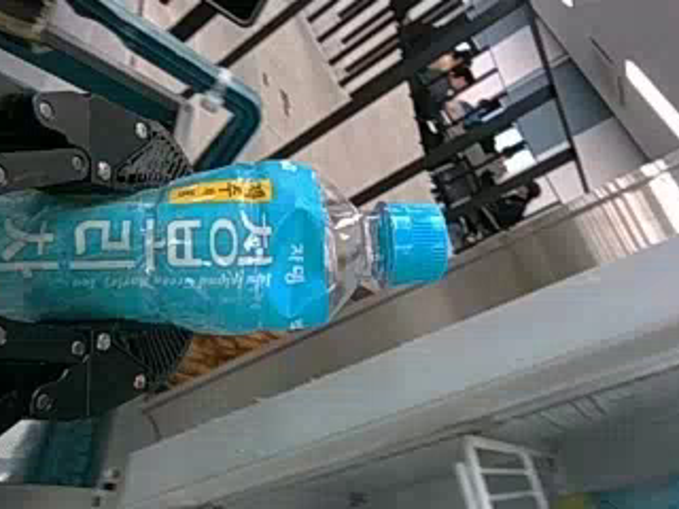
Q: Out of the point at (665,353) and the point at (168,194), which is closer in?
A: the point at (168,194)
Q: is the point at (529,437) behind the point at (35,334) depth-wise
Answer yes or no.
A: yes
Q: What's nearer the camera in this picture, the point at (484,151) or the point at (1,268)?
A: the point at (1,268)
